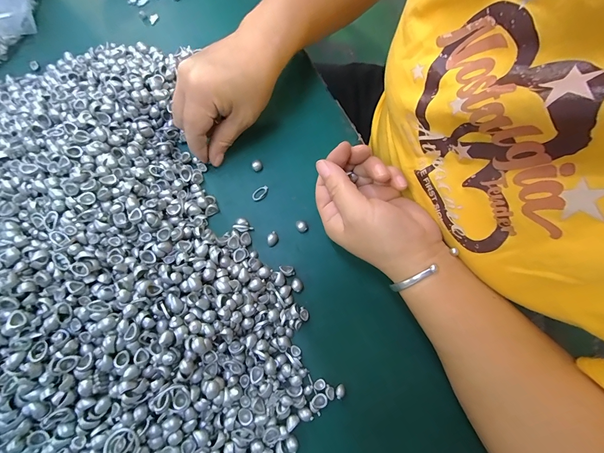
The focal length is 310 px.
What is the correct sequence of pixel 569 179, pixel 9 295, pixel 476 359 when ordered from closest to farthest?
pixel 569 179 → pixel 476 359 → pixel 9 295

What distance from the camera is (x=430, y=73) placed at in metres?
0.22

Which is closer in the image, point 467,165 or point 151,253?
point 467,165

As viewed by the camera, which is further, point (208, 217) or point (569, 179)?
point (208, 217)

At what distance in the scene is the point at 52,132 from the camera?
0.27 metres

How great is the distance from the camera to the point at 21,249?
23.4cm

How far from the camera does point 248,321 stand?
9.70 inches

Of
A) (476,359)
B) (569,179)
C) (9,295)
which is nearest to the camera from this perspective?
(569,179)

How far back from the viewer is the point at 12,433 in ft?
0.69

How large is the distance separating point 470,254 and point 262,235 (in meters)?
0.17

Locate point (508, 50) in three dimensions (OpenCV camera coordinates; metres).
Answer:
(0.119, -0.102, 0.177)

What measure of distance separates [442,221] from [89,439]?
29.9 cm

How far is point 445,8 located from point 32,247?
34.2 cm

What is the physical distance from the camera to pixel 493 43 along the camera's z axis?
183 millimetres

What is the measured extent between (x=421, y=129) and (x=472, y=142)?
4.3cm

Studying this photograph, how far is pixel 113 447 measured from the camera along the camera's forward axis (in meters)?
0.21

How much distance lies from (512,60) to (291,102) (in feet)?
0.66

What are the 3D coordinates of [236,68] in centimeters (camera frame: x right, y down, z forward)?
(-5.2, -12.5, 24.3)

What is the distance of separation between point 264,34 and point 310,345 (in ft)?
0.85

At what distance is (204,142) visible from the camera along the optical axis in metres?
0.28

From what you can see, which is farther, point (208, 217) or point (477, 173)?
point (208, 217)

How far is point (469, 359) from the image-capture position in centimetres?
20.2

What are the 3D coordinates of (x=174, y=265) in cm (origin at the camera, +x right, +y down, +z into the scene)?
(-10.6, 3.2, 25.5)
